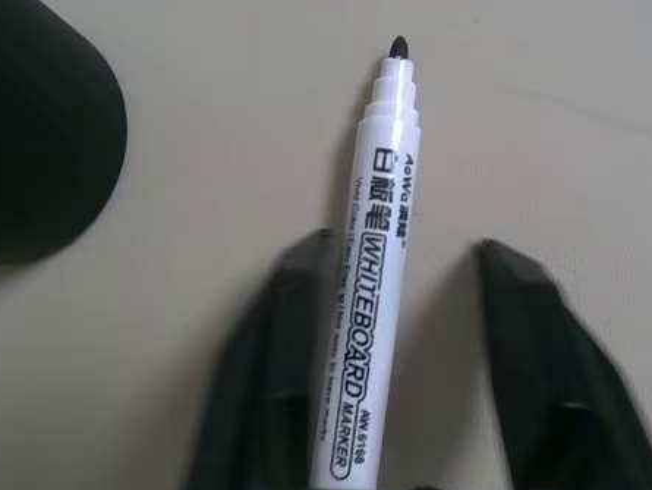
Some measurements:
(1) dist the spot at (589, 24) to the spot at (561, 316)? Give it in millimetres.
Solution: Approximately 74 mm.
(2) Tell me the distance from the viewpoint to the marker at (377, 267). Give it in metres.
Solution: The depth is 0.120 m.
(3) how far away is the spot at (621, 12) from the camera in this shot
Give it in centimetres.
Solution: 12.5 cm.
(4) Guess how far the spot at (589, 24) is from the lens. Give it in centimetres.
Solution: Estimated at 12.6 cm.
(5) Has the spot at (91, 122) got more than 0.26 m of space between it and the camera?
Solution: nope
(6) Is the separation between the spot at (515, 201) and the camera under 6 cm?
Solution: nope
